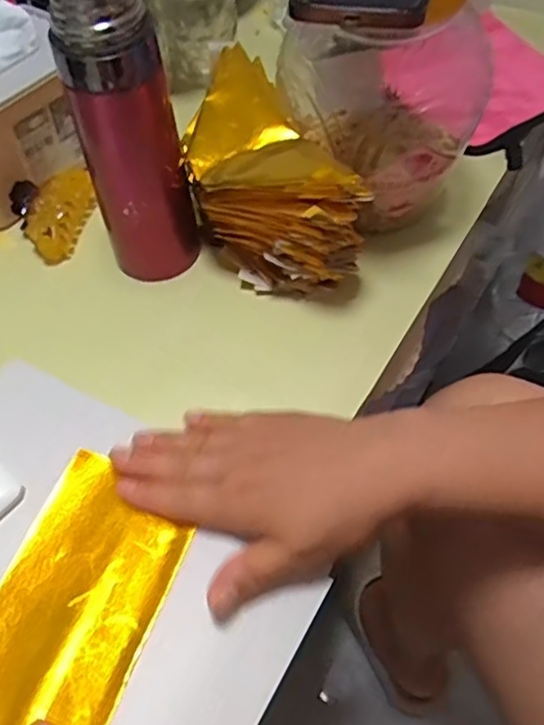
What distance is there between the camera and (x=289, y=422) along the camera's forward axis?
0.387 m

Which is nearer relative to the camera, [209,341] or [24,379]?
[24,379]

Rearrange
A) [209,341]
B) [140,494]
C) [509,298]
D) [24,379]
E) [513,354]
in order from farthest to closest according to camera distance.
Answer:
[509,298]
[513,354]
[209,341]
[24,379]
[140,494]

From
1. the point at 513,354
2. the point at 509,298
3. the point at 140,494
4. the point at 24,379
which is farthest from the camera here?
the point at 509,298

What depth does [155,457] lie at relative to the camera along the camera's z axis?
1.309 ft

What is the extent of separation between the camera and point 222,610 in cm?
34.2

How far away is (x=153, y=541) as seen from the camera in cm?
38.2

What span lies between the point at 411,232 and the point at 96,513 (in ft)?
1.050

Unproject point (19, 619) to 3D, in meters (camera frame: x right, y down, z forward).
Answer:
(-0.138, 0.140, 0.358)

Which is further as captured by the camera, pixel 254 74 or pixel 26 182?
pixel 26 182

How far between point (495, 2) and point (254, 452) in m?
0.649

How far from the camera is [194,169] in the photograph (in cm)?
45.4

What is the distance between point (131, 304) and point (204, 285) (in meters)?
0.060

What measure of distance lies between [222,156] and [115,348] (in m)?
0.163

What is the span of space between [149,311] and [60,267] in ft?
0.296

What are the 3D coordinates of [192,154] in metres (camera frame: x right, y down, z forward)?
(-0.057, -0.150, 0.455)

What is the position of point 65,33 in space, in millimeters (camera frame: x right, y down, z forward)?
(-117, -186, 355)

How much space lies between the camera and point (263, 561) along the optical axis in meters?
0.347

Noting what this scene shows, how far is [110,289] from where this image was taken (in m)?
0.506

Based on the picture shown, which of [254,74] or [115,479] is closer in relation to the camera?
[115,479]

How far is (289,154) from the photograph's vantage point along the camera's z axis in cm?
45.3

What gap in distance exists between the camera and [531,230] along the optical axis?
0.991 m

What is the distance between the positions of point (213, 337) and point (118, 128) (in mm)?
162
